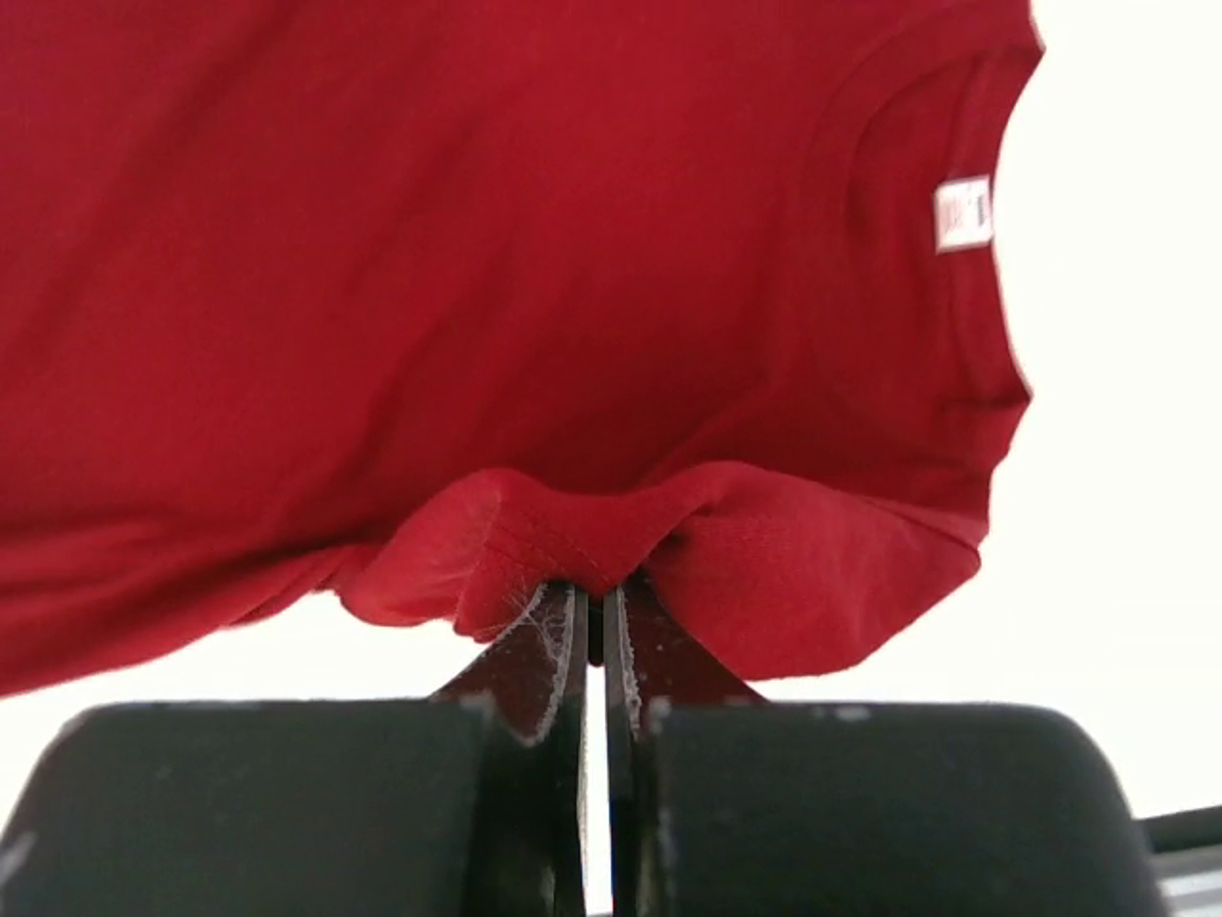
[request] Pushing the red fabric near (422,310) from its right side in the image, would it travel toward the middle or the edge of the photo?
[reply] the edge
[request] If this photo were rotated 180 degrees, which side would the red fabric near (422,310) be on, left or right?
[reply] right
